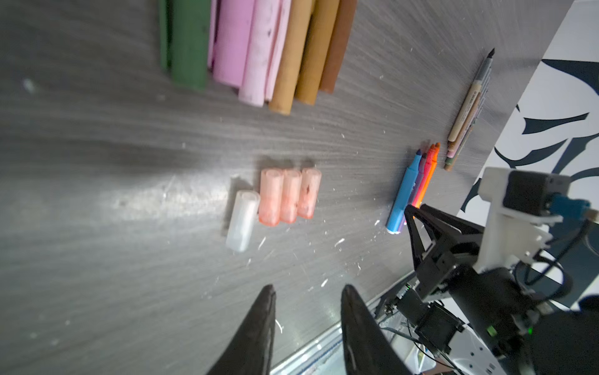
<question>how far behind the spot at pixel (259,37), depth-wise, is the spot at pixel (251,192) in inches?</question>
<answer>1.7</answer>
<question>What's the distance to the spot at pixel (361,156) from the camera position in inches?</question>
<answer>8.1</answer>
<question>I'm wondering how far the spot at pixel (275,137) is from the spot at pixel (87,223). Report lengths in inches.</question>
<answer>4.0</answer>
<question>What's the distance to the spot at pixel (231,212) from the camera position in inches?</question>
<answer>5.5</answer>
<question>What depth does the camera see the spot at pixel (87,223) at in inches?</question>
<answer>3.7</answer>
